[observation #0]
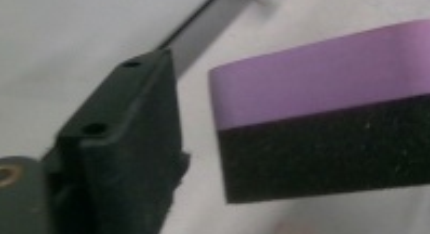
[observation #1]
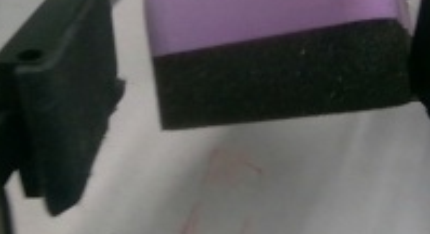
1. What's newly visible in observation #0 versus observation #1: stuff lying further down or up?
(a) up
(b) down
(a) up
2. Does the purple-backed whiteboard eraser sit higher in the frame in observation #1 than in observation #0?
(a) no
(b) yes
(b) yes
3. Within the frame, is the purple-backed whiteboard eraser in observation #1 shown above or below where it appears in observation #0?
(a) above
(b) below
(a) above
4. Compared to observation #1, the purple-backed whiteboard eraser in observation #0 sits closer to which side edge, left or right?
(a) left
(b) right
(b) right
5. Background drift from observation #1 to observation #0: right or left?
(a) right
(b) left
(a) right
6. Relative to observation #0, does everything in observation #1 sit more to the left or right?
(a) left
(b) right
(a) left
